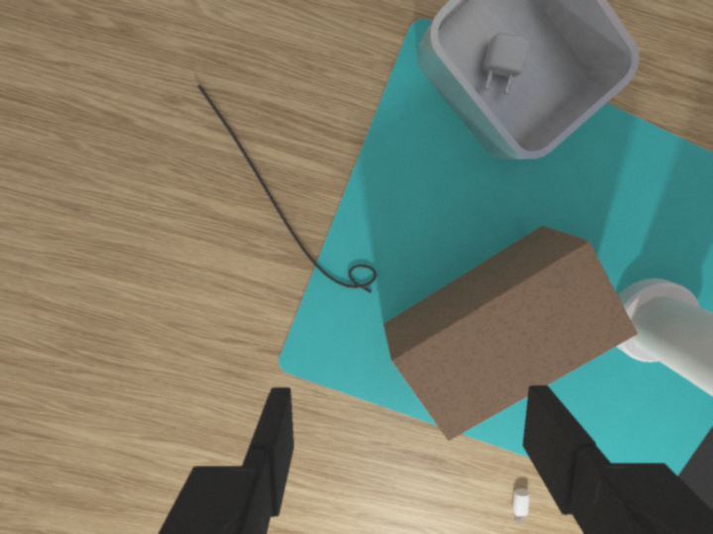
spatial distance the bin at column 552, row 79 to the plug at column 505, row 57	2.5 inches
more distant of the spot at pixel column 689, row 450 / the bin at column 552, row 79	The spot at pixel column 689, row 450
est. distance the box at column 507, row 328 to the spot at pixel column 96, row 199	16.3 inches
the plug at column 505, row 57 z-depth	14.2 inches
the spot at pixel column 700, row 72 z distance from camera	15.6 inches
direct distance the spot at pixel column 510, row 76–the spot at pixel column 473, row 391	11.4 inches
